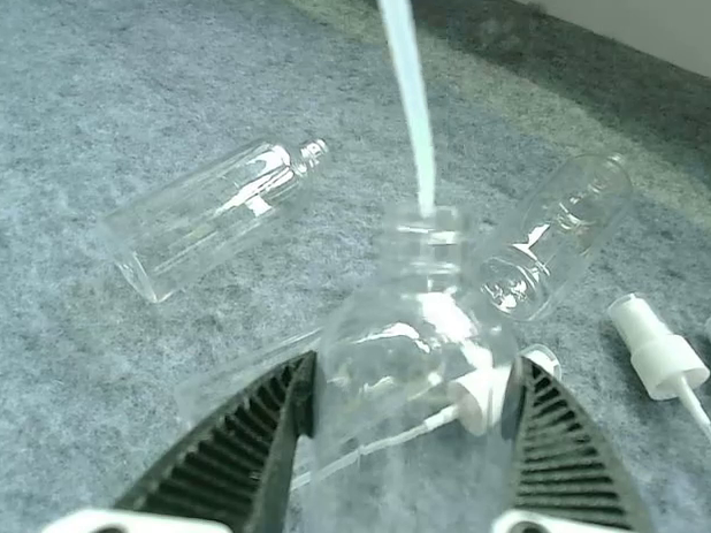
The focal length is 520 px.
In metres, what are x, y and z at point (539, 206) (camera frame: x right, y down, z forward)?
(0.098, -0.032, 0.276)

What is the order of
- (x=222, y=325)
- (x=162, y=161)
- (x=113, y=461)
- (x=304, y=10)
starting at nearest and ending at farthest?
(x=113, y=461), (x=222, y=325), (x=162, y=161), (x=304, y=10)

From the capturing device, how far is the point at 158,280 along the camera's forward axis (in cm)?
23.4

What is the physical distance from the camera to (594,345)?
0.221m

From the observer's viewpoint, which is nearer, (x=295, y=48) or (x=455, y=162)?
(x=455, y=162)

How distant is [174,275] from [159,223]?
35 mm

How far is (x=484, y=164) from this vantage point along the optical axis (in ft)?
0.974

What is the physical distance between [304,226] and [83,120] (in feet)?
0.504

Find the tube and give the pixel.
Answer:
(405,93)

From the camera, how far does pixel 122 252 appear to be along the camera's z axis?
0.243 m

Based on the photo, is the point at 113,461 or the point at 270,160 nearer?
the point at 113,461

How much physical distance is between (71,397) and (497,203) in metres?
0.215

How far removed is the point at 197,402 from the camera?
19.8 centimetres

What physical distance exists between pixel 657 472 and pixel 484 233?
0.126 metres

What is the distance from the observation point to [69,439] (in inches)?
7.36

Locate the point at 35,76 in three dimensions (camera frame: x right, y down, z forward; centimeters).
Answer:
(-20.1, -11.9, 33.1)

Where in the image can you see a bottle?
(418, 322)

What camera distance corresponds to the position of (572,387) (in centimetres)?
20.8

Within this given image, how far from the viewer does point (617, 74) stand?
369 millimetres
